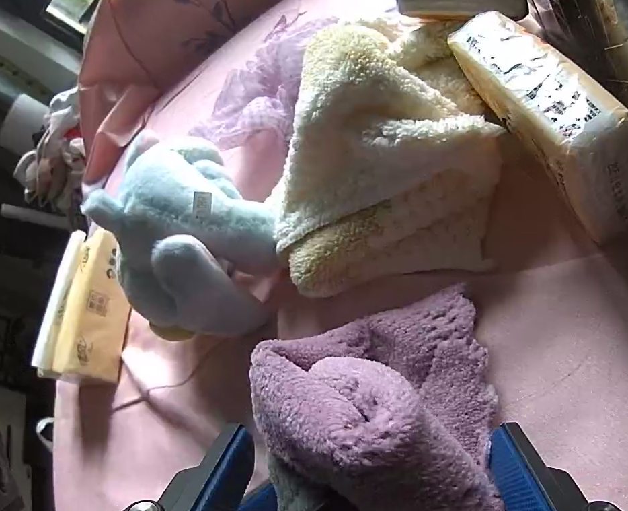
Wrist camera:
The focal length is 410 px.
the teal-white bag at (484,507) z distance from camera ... no teal-white bag visible
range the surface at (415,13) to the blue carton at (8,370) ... no blue carton in view
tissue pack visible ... yes
